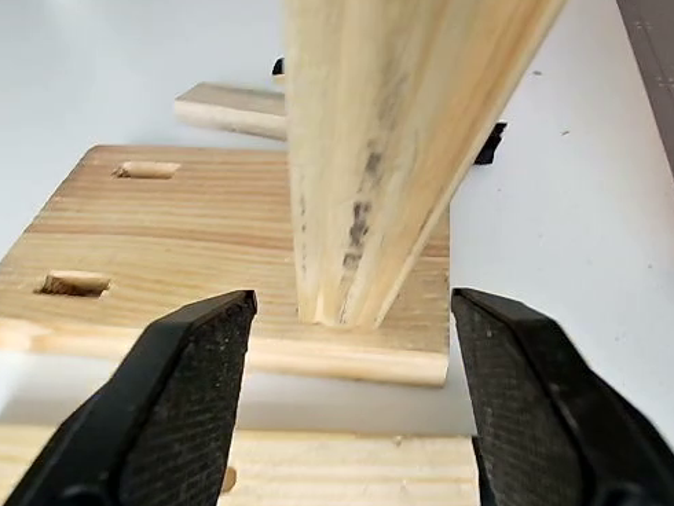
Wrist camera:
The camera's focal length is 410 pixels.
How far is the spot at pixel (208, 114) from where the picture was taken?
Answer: It's 13.2 in away.
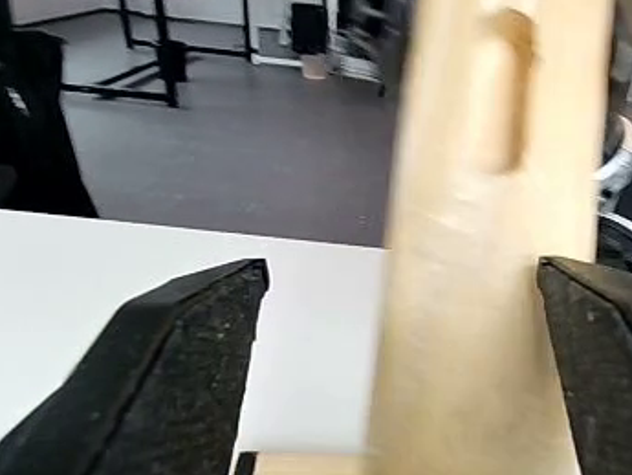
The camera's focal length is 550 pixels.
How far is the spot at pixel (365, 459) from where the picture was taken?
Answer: It's 3.9 in away.
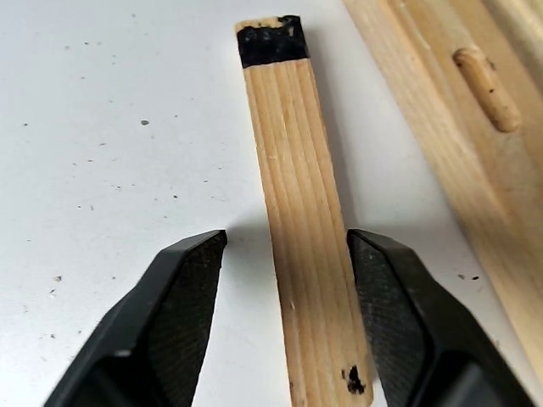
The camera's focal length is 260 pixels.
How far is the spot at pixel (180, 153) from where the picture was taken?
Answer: It's 4.5 in away.
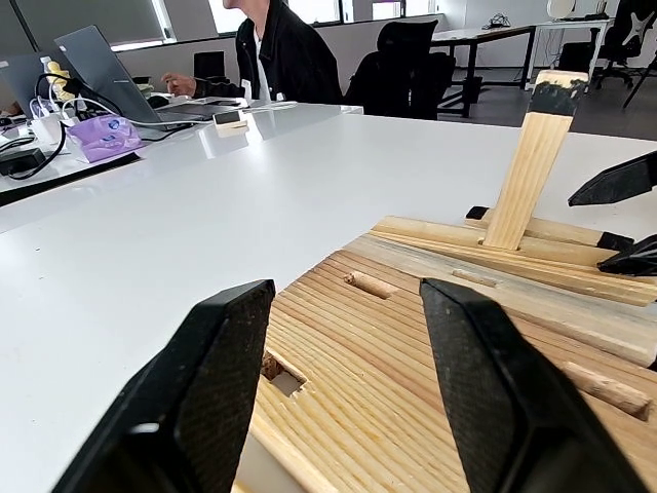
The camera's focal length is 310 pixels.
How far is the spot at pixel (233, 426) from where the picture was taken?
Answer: It's 2.7 in away.
